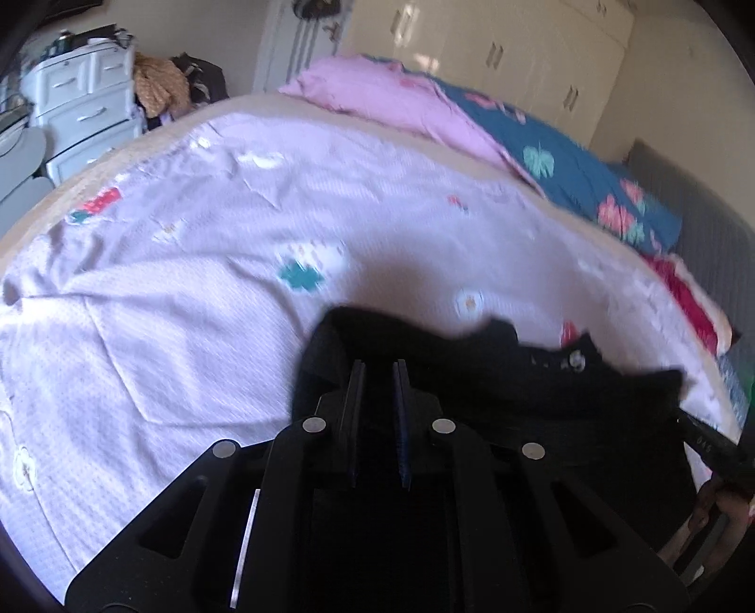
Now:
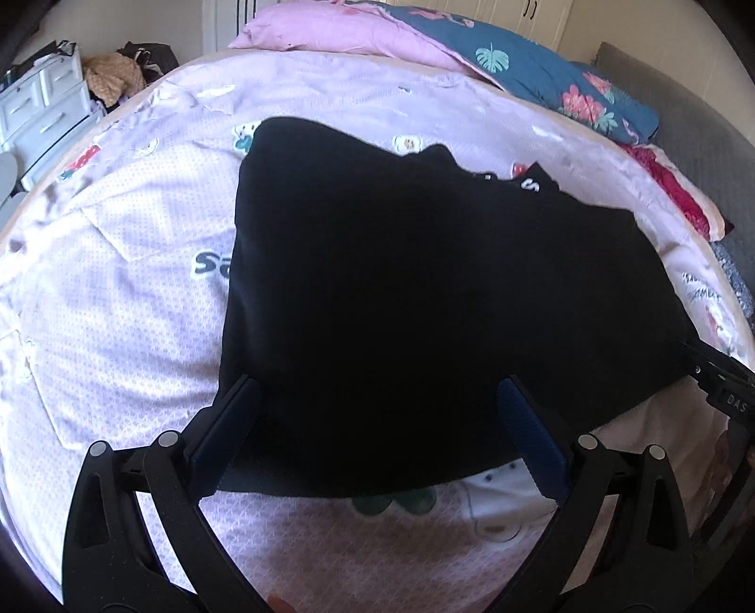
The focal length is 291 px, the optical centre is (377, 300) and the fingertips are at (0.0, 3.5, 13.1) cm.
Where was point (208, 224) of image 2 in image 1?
[247, 406]
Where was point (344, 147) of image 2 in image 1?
[417, 344]
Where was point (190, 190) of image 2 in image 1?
[223, 341]
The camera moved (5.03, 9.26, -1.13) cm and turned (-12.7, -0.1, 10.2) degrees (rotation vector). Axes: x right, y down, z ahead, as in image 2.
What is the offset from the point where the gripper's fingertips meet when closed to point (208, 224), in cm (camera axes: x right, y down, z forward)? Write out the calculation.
Same point in image 1: (247, 406)
Lens distortion: too large to triangulate
Estimated depth ≈ 17.3 cm
Right of the camera ≈ -11.7 cm
Down from the camera ≈ -5.2 cm
Offset = (right, down, depth) - fingertips = (-11.7, -5.2, 17.3) - (0.0, 3.5, 13.1) = (-11.7, -8.7, 4.2) cm
Would closing now pinch that exact spot? no
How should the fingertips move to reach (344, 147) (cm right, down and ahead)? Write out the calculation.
Same point in image 1: (417, 344)
Lens distortion: too large to triangulate
Estimated depth ≈ 17.1 cm
Right of the camera ≈ -2.2 cm
Down from the camera ≈ -10.0 cm
Offset = (right, down, depth) - fingertips = (-2.2, -10.0, 17.1) - (0.0, 3.5, 13.1) = (-2.2, -13.5, 4.0) cm
Would closing now pinch that exact spot? no
